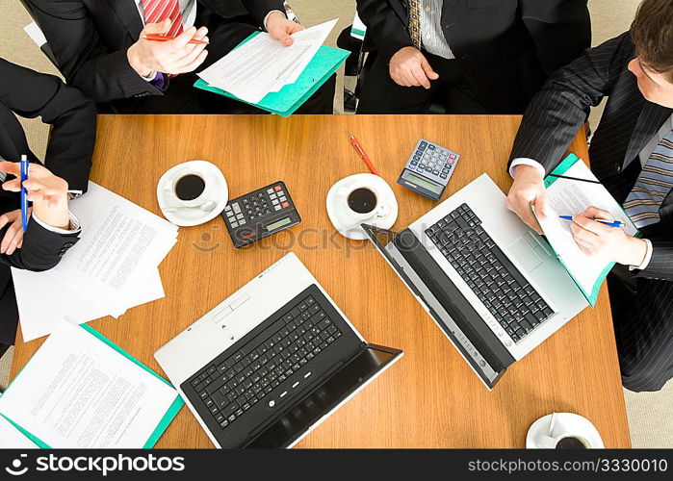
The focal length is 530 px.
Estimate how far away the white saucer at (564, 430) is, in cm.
97.4
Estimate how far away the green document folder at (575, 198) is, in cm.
106.0
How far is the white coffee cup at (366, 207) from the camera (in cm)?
114.5
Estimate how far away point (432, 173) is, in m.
1.16
